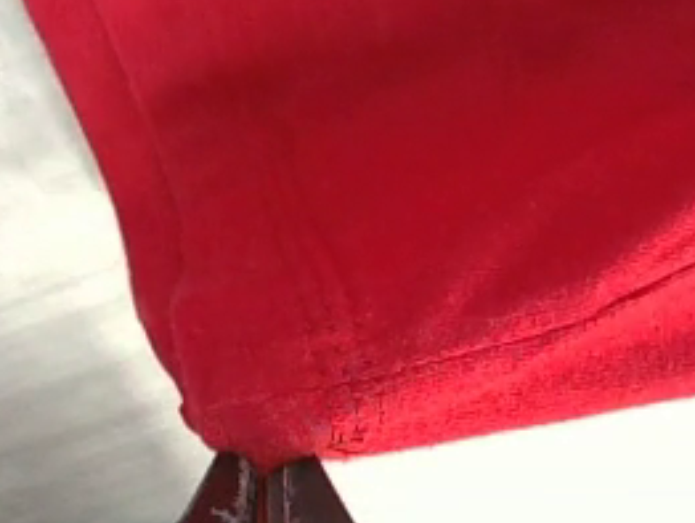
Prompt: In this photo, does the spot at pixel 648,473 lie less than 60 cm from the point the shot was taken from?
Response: Yes.

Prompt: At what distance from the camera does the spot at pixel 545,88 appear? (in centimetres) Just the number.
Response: 21.2

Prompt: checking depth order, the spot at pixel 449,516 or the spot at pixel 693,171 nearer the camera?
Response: spot at pixel 693,171

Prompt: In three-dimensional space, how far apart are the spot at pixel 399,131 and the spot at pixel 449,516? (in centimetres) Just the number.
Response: 12.1

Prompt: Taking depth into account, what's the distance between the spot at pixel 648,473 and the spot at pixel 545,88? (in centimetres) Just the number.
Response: 12.6

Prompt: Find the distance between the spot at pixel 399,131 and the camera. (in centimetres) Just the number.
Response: 20.7

